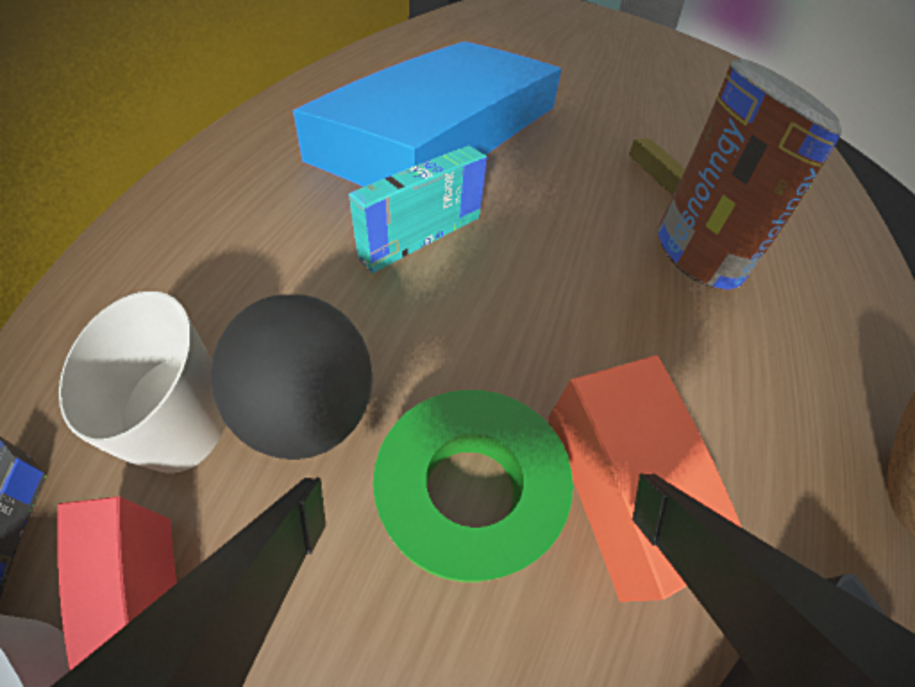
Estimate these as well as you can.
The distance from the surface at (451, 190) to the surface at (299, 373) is 13 cm.
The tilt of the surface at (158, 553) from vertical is 0 degrees.
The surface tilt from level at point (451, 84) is 0 degrees.
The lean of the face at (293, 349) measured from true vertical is 67 degrees.
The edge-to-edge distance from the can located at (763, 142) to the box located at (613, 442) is 9 cm.
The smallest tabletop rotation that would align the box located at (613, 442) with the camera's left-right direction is 74 degrees.
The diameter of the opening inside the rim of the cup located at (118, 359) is 6 cm.
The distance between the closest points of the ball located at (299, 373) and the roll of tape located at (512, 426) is 1 cm.
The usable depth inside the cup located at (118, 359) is 4 cm.
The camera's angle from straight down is 34 degrees.
